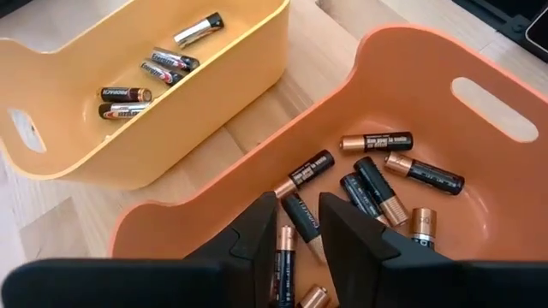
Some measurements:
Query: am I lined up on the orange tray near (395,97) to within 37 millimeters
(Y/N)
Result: N
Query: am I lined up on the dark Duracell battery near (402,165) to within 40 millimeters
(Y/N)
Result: N
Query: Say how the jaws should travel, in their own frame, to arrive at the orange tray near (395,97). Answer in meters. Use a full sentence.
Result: In the end effector's own frame, reaching the orange tray near (395,97) takes a move of 0.068 meters right, 0.030 meters up and 0.089 meters forward.
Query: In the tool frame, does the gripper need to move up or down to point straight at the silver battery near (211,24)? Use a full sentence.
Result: In the gripper frame, pointing straight at the silver battery near (211,24) requires the gripper to move up.
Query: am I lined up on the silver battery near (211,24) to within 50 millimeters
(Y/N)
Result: N
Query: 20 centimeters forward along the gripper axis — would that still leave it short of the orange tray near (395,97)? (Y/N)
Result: N
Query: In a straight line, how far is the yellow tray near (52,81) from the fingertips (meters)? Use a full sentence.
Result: The straight-line distance between the gripper tips and the yellow tray near (52,81) is 0.239 meters.
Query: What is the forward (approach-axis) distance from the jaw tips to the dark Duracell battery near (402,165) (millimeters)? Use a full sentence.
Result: The forward distance from the fingertips along the gripper's axis to the dark Duracell battery near (402,165) is 74 millimeters.
